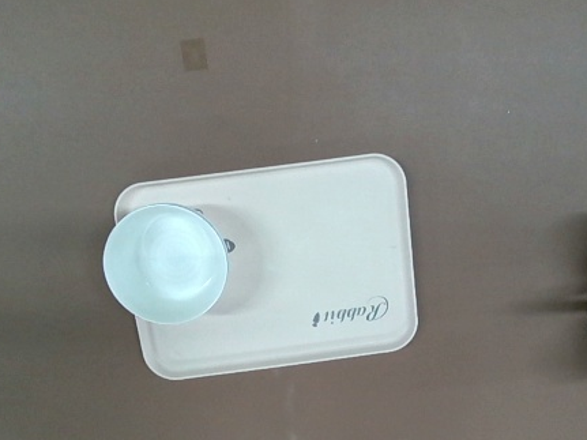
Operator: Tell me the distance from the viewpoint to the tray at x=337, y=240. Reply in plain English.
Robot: The scene depth at the tray at x=337, y=240 is 0.569 metres.
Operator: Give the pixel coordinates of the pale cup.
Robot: x=166, y=263
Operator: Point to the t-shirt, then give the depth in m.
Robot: The camera can't see the t-shirt from here.
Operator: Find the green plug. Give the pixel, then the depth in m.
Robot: There isn't a green plug in this view.
